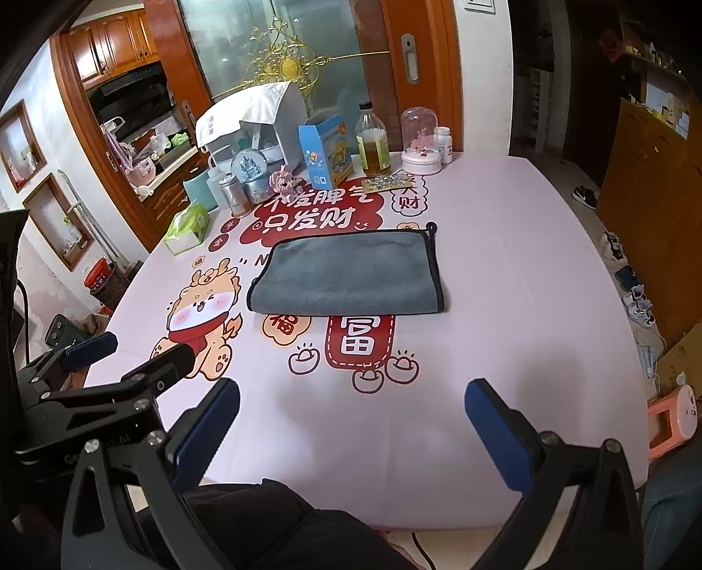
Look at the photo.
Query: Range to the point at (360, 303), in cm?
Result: The photo places the point at (360, 303) at a depth of 37.9 cm.
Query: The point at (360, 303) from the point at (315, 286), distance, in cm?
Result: Going straight from the point at (360, 303) to the point at (315, 286) covers 8.6 cm.
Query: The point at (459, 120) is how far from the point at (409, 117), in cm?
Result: The straight-line distance between the point at (409, 117) and the point at (459, 120) is 22.7 cm.
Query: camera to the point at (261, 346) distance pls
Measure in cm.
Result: From where the picture was taken, the point at (261, 346) is about 38.7 cm away.
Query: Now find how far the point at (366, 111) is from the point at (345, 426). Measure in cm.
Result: Measured point to point, the point at (345, 426) and the point at (366, 111) are 62.7 cm apart.
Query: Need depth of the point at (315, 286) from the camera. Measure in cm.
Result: The point at (315, 286) lies at roughly 42.1 cm from the camera.
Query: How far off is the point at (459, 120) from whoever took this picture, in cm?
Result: The photo places the point at (459, 120) at a depth of 61.5 cm.
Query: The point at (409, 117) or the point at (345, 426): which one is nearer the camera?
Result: Comparing the point at (409, 117) and the point at (345, 426), the smaller distance from the camera belongs to the point at (345, 426).
